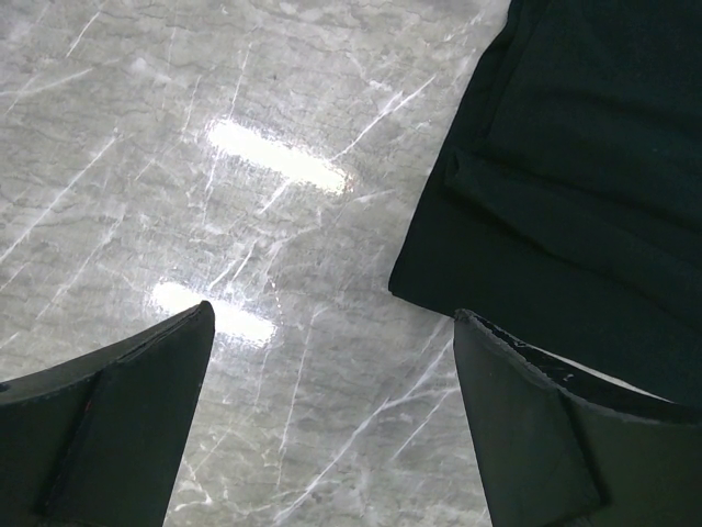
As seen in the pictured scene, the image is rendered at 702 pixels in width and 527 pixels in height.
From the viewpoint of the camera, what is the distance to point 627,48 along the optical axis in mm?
253

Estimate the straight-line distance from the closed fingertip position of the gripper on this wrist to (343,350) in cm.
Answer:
12.6

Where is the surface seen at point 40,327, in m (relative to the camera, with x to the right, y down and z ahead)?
(-0.188, 0.037, 0.259)

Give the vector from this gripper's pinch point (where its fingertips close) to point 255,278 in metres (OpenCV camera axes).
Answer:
(-0.052, -0.010, 0.113)

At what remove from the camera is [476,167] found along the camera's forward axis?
0.833 ft

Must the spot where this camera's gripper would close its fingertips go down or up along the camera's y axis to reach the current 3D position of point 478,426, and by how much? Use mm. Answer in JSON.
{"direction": "down", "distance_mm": 27}

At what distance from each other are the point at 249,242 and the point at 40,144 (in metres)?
0.13

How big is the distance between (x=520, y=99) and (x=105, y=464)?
0.26 m

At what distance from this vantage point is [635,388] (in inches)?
11.03

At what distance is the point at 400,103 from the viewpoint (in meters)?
0.26

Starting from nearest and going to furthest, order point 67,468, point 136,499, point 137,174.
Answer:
point 67,468 → point 136,499 → point 137,174

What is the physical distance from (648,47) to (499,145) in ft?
0.35

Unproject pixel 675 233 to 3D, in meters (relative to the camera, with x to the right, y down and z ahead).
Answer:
(0.205, -0.021, 0.268)

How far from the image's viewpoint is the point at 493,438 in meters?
0.11

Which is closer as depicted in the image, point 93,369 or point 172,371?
point 93,369

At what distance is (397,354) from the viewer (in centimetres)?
27.3

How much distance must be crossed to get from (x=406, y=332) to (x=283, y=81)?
0.17 m

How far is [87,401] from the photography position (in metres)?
0.08

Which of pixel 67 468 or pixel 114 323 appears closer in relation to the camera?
pixel 67 468

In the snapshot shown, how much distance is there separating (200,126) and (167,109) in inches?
0.83

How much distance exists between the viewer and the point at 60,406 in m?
0.07

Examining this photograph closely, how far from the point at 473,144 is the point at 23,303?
0.939 feet

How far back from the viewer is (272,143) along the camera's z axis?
254 millimetres

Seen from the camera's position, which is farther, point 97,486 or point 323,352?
point 323,352

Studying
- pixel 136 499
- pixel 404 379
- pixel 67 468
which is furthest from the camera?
pixel 404 379

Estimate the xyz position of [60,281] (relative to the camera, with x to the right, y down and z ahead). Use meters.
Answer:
(-0.174, 0.009, 0.256)

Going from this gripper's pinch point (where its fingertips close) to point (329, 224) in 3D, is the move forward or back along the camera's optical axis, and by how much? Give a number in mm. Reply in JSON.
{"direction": "forward", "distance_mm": 112}
